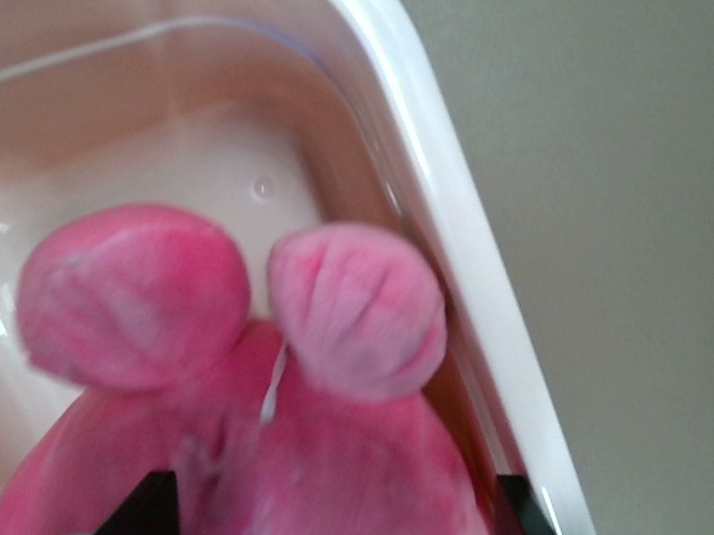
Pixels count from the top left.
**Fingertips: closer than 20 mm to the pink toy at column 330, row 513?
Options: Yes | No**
Yes

